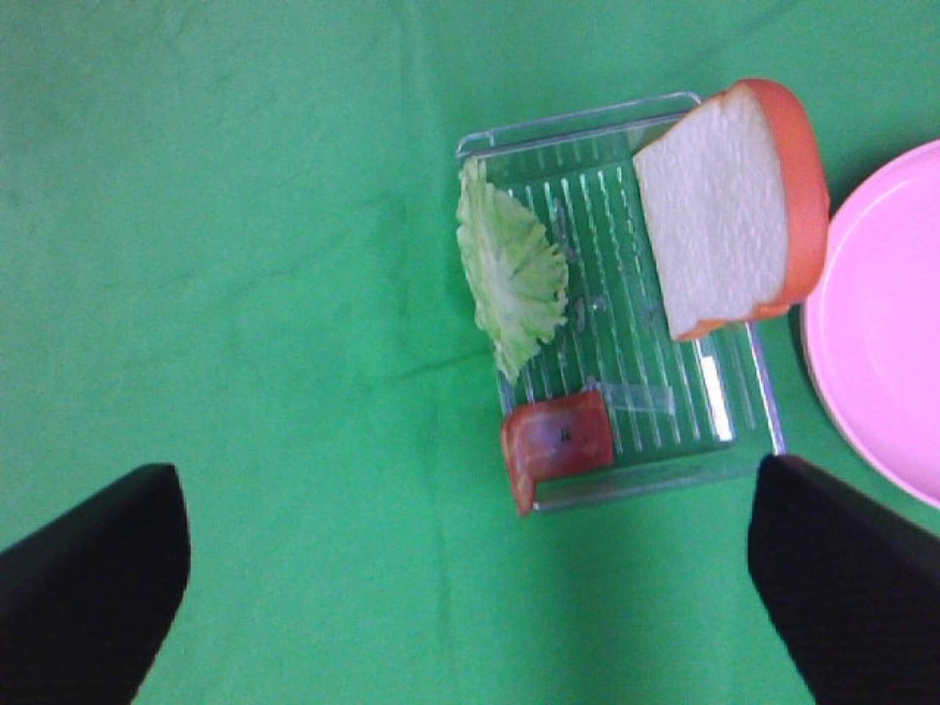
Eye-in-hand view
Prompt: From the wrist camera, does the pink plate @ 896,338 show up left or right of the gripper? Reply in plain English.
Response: Hmm, right.

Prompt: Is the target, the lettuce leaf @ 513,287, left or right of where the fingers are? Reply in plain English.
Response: I'm going with right.

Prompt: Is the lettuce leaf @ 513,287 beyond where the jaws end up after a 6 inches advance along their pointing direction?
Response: yep

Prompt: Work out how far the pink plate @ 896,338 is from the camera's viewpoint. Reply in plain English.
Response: The pink plate @ 896,338 sits about 16.0 inches away.

